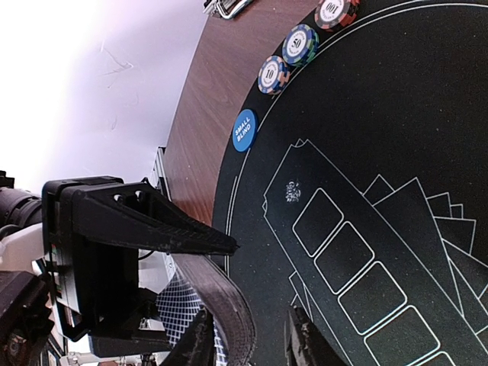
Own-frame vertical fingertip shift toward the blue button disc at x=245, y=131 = up
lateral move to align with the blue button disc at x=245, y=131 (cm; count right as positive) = -0.6
